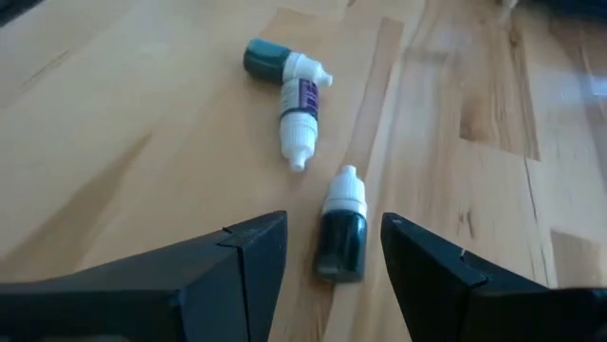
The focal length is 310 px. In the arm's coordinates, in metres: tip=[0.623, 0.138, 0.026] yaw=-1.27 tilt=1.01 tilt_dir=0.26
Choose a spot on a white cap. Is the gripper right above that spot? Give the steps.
White cap: pixel (345, 195)
Going straight down, the gripper lands at: (337, 228)
Gap right in the picture ≈ 0.004 m
Gap up in the picture ≈ 0.013 m
Picture right, in the arm's axes = (cos(yaw), sin(yaw)) = (cos(-1.27), sin(-1.27)) = (0.296, -0.955)
Picture up, in the arm's axes = (-sin(yaw), cos(yaw)) = (0.955, 0.296)
Move = gap right * picture right + gap up * picture up = 0.004 * (0.296, -0.955) + 0.013 * (0.955, 0.296) = (0.014, 0.000) m
Goal = tip + move = (0.623, 0.138) + (0.014, 0.000) = (0.637, 0.138) m
Length of the move = sqrt(0.014^2 + 0.000^2) = 0.014 m
Lined up (within 0.02 m)? 0.014 < 0.02, so yes
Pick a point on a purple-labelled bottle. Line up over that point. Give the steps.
Purple-labelled bottle: pixel (303, 108)
Going straight down, the gripper lands at: (337, 228)
Gap right in the picture ≈ -0.014 m
Gap up in the picture ≈ 0.056 m
Picture right, in the arm's axes = (cos(yaw), sin(yaw)) = (cos(-1.27), sin(-1.27)) = (0.296, -0.955)
Picture up, in the arm's axes = (-sin(yaw), cos(yaw)) = (0.955, 0.296)
Move = gap right * picture right + gap up * picture up = -0.014 * (0.296, -0.955) + 0.056 * (0.955, 0.296) = (0.049, 0.030) m
Goal = tip + move = (0.623, 0.138) + (0.049, 0.030) = (0.672, 0.168) m
Length of the move = sqrt(0.049^2 + 0.030^2) = 0.057 m
Lined up before the move (within 0.02 m)? 0.057 >= 0.02, so no
